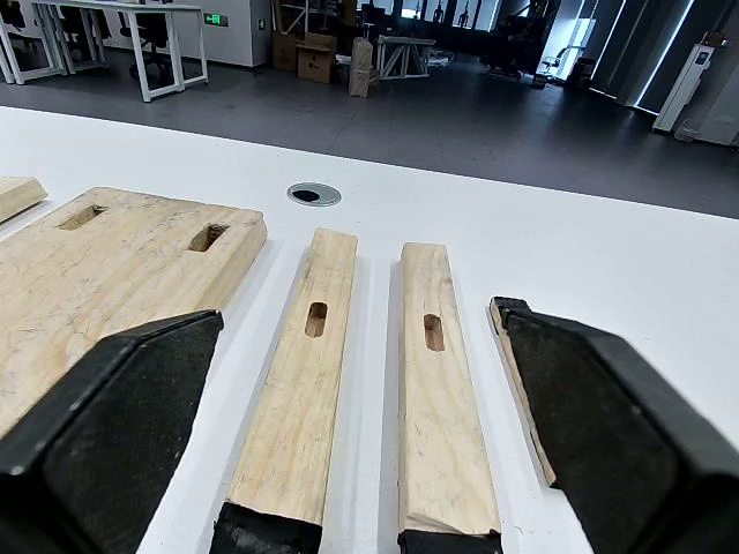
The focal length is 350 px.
Of point (478,528) and point (285,214), the more remote from the camera is point (285,214).
Along the camera's viewing axis, point (580,381) is 67 millimetres out.
Along the camera's viewing axis, point (516,334) is 92 millimetres out.
The camera is separated from point (492,312) by 261 millimetres.
In camera coordinates, point (372,328) has a depth of 236 millimetres.
Seen from the camera, point (213,185) lies at a depth of 363 millimetres.
The straight-line distance between point (213,185) and point (285,214) is 91 millimetres.
